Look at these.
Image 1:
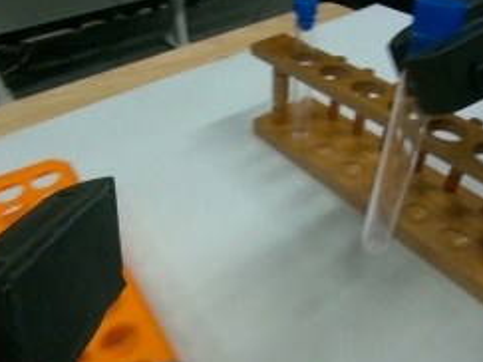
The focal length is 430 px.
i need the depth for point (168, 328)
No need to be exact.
25cm.
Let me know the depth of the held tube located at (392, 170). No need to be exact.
17cm.
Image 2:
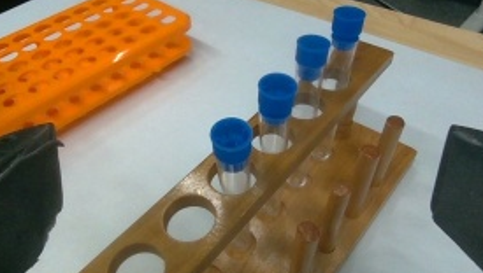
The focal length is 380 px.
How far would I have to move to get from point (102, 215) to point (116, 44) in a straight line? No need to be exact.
16cm.
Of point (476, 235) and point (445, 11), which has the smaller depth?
Point (476, 235).
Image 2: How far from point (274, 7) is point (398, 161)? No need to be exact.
26cm.
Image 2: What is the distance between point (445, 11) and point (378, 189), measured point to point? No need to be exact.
169cm.
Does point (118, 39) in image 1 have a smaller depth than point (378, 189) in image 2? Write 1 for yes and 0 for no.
0
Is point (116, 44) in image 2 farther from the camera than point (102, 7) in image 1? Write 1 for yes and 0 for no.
0
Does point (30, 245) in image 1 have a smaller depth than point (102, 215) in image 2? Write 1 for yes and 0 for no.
1
